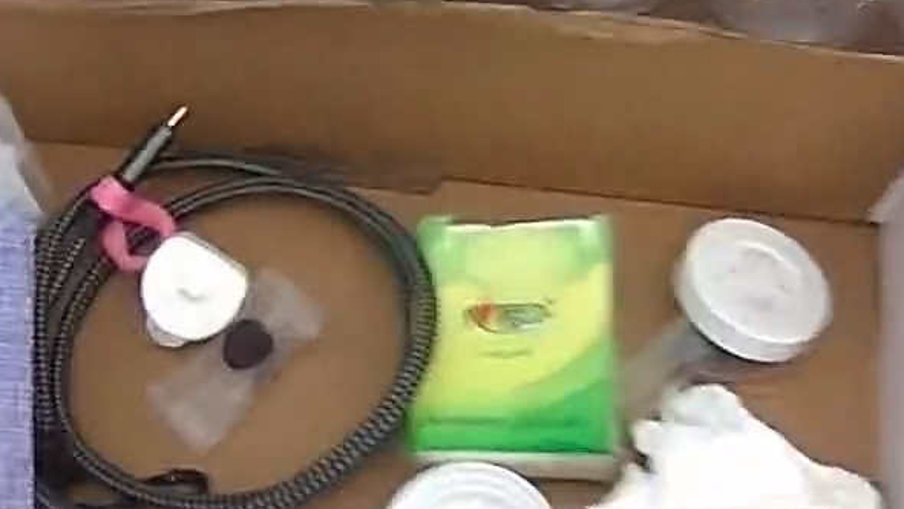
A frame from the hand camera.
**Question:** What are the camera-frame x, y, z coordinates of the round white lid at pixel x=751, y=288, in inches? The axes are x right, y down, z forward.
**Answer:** (2.8, 0.3, 11.3)

